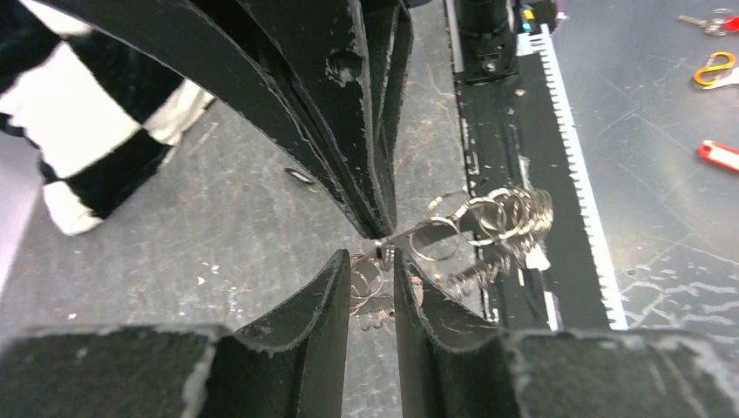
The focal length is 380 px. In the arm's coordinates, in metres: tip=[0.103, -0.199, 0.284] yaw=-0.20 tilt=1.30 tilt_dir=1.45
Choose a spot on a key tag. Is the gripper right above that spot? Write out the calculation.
Key tag: at (719, 154)
Going straight down, the gripper lands at: (444, 329)
Error right in the picture: about 0.296 m
Error up in the picture: about 0.162 m
Picture right, in the arm's axes = (cos(yaw), sin(yaw)) = (cos(-0.20), sin(-0.20)) = (0.980, -0.199)
Picture up, in the arm's axes = (-sin(yaw), cos(yaw)) = (0.199, 0.980)
Move = error right * picture right + error up * picture up = 0.296 * (0.980, -0.199) + 0.162 * (0.199, 0.980) = (0.322, 0.100) m
New position = tip + move = (0.103, -0.199) + (0.322, 0.100) = (0.425, -0.099) m
Distance to move = sqrt(0.322^2 + 0.100^2) = 0.337 m
Lined up (within 0.02 m)? 0.337 >= 0.02, so no
